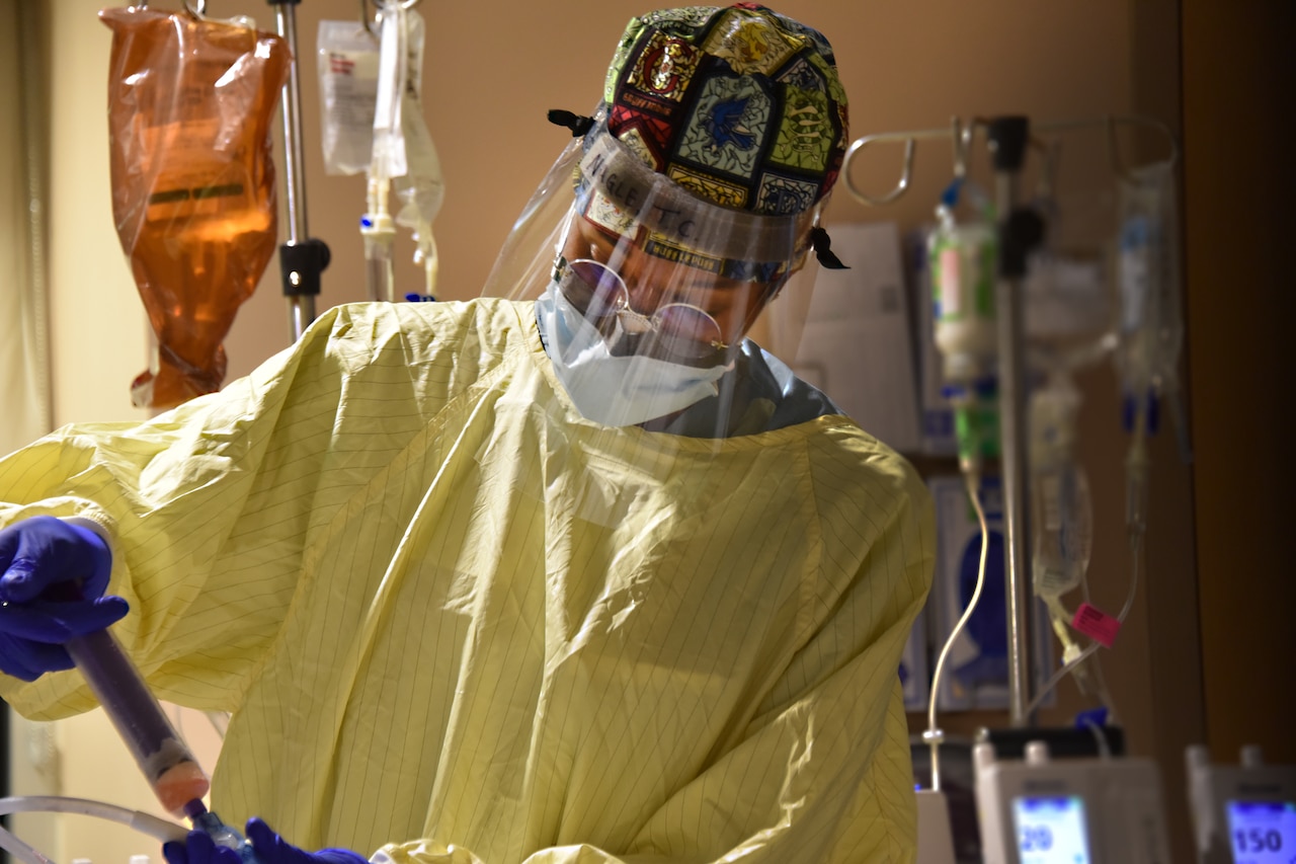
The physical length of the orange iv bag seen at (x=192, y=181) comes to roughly 1.1 ft.
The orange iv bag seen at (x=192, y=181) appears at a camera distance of 6.1 ft.
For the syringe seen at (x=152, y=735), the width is 0.1 ft.
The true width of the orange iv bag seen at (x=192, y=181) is 0.5 ft.
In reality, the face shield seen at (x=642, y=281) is 0.7 ft wide.
